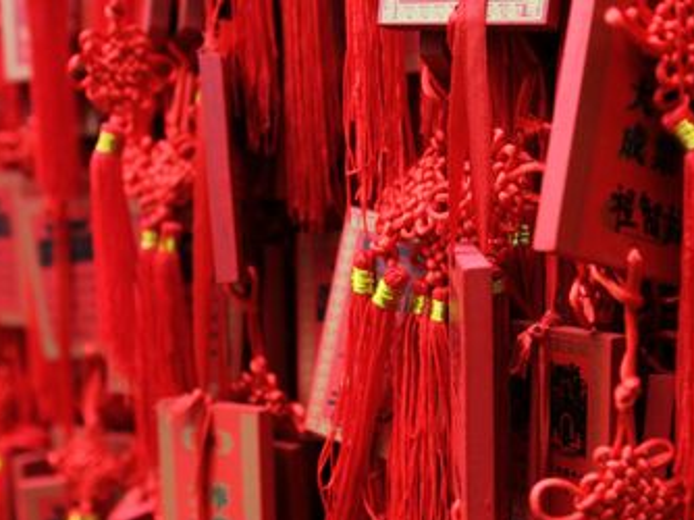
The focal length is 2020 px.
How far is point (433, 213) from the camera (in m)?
0.724
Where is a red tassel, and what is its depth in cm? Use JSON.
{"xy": [692, 317], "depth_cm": 65.8}
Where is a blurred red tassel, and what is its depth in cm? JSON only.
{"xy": [354, 431], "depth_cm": 76.6}
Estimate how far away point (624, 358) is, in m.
0.682
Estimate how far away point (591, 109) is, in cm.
65.4
